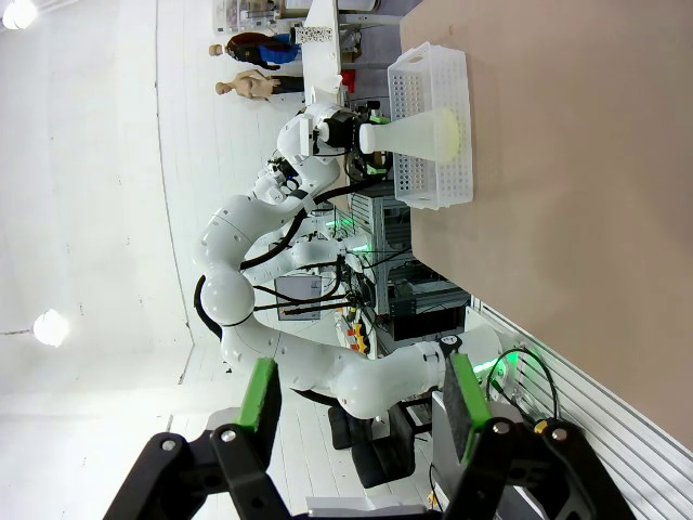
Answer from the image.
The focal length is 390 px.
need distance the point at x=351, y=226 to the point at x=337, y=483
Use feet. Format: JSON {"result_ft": 6}
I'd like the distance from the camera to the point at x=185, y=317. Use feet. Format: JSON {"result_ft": 15}
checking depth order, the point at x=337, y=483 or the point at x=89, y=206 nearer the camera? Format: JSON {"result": "point at x=337, y=483"}
